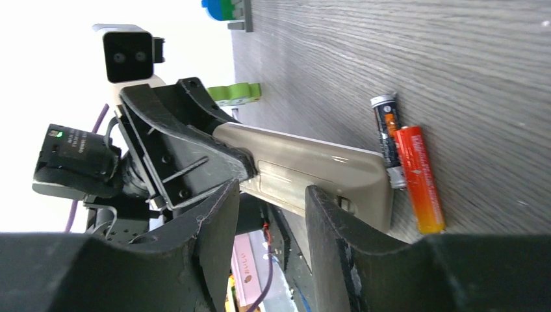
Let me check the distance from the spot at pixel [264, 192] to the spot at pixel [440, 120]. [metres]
Approx. 0.107 metres
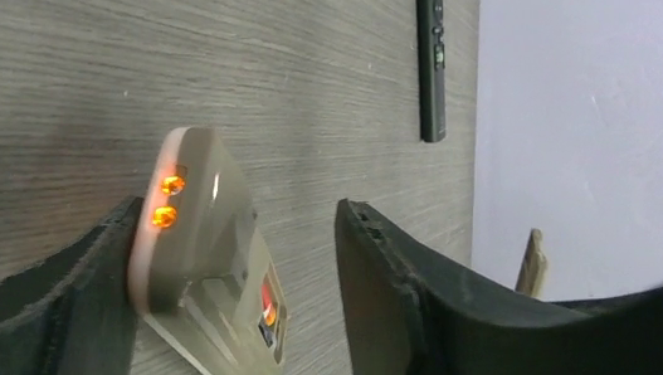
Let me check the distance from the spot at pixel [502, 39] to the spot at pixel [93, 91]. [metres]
Approx. 0.655 metres
